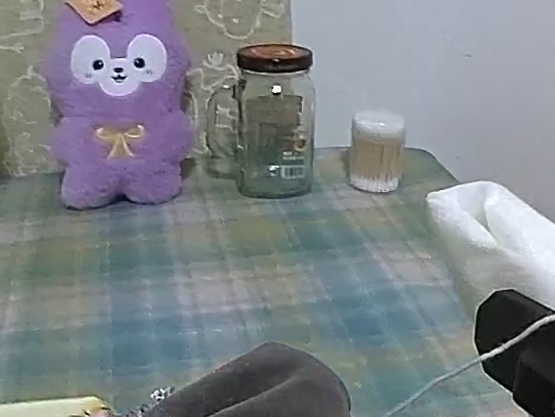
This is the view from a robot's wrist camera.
> Where should a robot be, right or left of the purple plush toy, to pull it away from the side edge of the picture it's nearest?
A) right
B) left
A
> If the right half of the photo were blacked out, could you still see the purple plush toy?
A) no
B) yes
B
